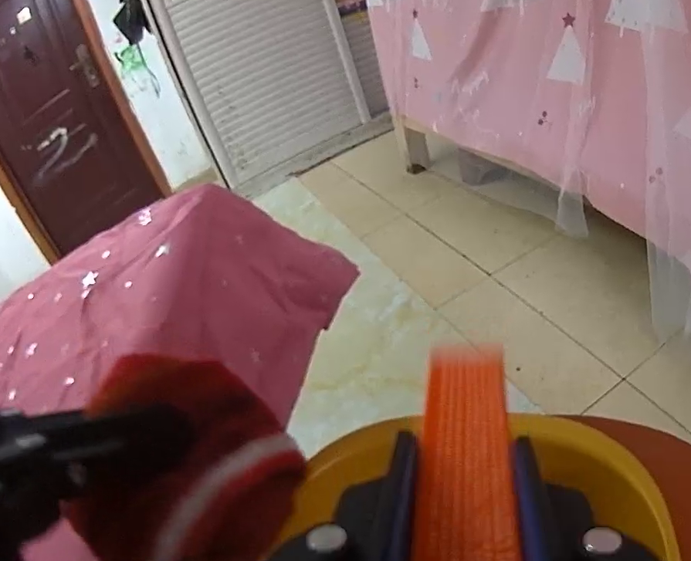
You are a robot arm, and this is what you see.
which is nearer, the point at <137, 295> or the point at <323, 207> point at <137, 295>
which is nearer, the point at <621, 140> or the point at <306, 432> point at <621, 140>
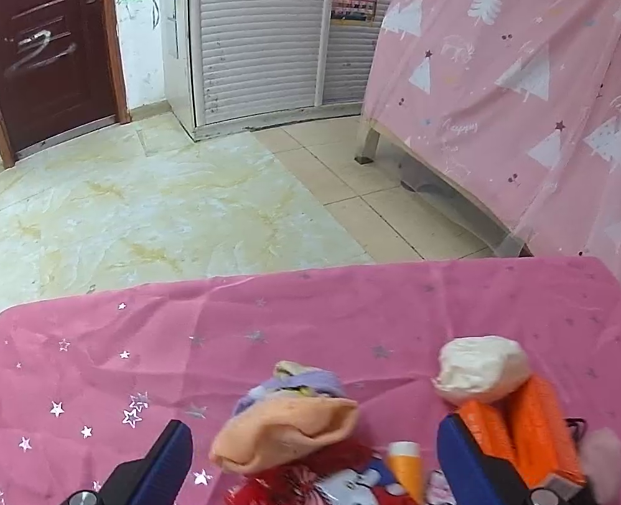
which is nearer, the point at <425, 87> or the point at <170, 310> point at <170, 310>
which is nearer, the point at <225, 38> or the point at <473, 441> point at <473, 441>
